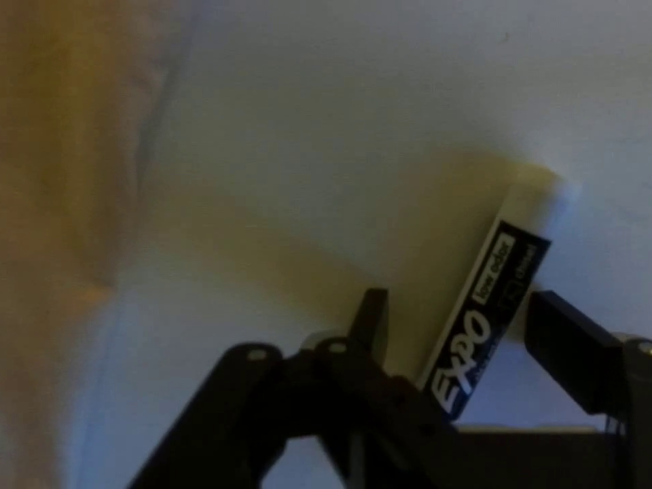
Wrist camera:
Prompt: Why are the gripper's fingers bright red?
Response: The gripper's fingers are black, not bright red.

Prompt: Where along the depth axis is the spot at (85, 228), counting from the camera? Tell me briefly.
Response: 167 millimetres or so.

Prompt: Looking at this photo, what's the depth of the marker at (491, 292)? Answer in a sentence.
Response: It's roughly 147 millimetres from the lens.

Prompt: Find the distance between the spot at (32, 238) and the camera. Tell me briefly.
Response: 169 millimetres, roughly.

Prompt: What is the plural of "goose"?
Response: Geese

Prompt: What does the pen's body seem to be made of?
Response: Plastic

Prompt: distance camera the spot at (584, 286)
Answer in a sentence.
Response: It's about 160 millimetres away.

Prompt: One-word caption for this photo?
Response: Grasping

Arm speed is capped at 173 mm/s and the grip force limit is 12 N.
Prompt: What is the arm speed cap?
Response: The arm speed is capped at 173 mm/s.

